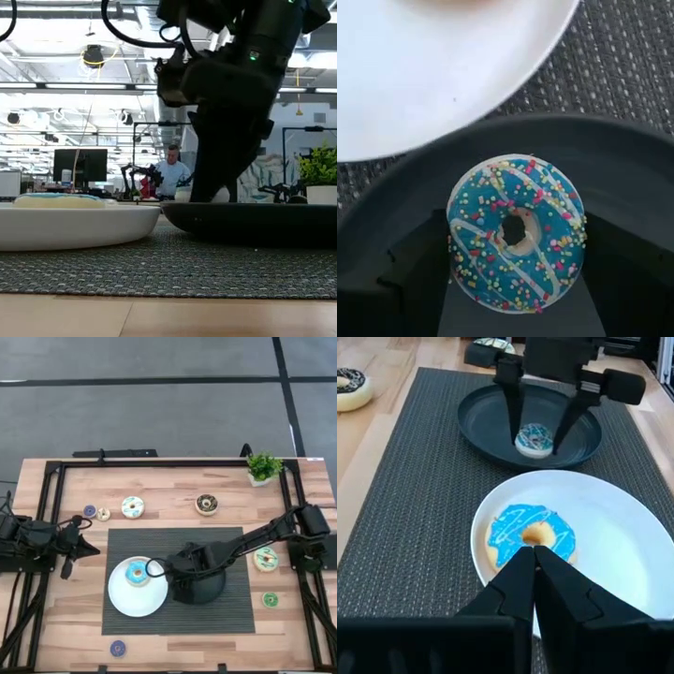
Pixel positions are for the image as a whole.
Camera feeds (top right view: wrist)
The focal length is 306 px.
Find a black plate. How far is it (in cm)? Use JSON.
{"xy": [670, 201], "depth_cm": 12.1}
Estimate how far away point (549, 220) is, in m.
0.090
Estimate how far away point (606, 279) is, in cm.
8.3
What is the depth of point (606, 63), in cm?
13.6
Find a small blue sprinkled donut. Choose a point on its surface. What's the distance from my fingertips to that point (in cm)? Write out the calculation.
Where the fingertips would meet: at (514, 222), depth ~ 10.9 cm
Small blue sprinkled donut: at (516, 233), depth ~ 9.2 cm
Ahead = object depth - fingertip depth = 9.2 - 10.9 = -1.7 cm
Right of the fingertips ~ -0.1 cm
Down from the fingertips ~ 0.0 cm
Total distance = sqrt(ahead**2 + right**2 + down**2) = sqrt((-1.7)**2 + (-0.1)**2 + 0.0**2) = 1.7 cm
